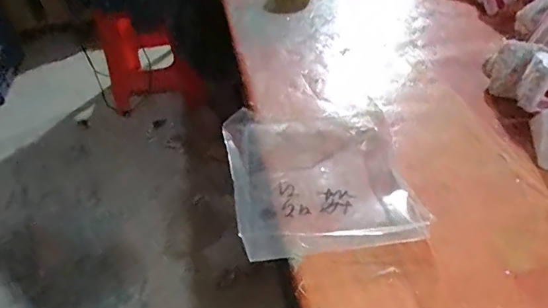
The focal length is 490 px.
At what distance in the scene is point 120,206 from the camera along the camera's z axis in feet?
5.470

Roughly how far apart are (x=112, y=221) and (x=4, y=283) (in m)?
0.413

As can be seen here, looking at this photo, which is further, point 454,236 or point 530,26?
point 530,26

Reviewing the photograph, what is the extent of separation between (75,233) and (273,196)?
136.5cm

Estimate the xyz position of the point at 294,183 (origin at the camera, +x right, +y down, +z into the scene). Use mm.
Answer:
(21, 31, 505)

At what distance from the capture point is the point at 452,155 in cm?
53.0

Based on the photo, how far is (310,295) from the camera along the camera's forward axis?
0.401 metres

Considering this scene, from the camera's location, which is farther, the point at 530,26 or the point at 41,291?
the point at 41,291

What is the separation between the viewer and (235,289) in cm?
127.7

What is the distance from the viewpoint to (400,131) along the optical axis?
0.560 m

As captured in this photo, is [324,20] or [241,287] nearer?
[324,20]

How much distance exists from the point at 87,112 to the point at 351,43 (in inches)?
61.81

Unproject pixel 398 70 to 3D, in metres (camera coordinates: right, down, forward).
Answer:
(0.181, -0.121, 0.704)

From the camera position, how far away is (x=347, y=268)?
1.362 feet

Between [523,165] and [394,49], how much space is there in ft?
1.007

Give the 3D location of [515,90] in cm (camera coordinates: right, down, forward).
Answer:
(27.8, -7.4, 55.8)

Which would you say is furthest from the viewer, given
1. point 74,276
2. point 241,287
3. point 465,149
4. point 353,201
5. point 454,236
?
point 74,276

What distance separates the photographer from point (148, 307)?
130.0 centimetres

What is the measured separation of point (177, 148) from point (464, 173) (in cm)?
149.9

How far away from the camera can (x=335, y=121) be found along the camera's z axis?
57.0cm

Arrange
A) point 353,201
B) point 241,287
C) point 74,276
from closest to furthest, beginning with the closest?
1. point 353,201
2. point 241,287
3. point 74,276

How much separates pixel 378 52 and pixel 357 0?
0.602ft

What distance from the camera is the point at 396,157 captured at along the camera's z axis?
52.4cm
